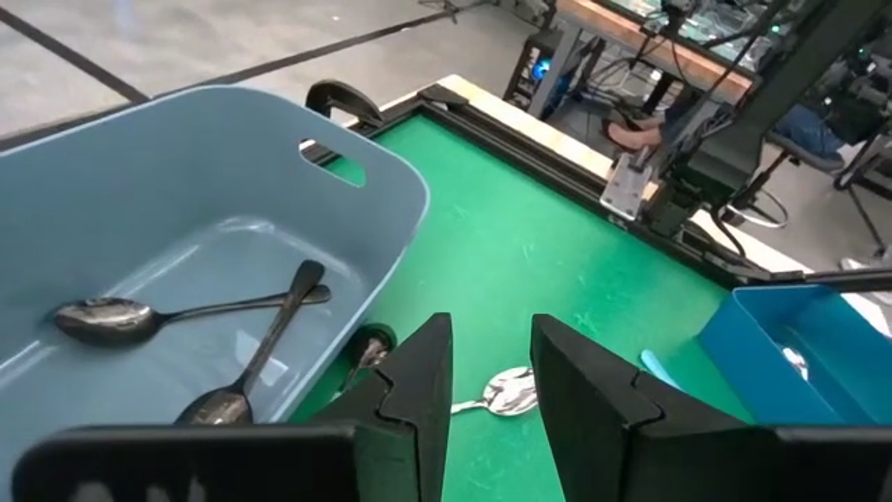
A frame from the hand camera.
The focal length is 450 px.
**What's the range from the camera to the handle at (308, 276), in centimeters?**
36.0 cm

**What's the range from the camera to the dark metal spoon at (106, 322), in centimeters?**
26.6 cm

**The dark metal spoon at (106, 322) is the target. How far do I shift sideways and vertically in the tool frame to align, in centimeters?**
left: 21.6 cm, down: 7.3 cm

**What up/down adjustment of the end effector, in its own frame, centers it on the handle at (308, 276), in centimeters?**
down: 8.4 cm

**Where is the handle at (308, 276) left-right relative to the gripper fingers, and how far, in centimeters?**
left: 12.4 cm

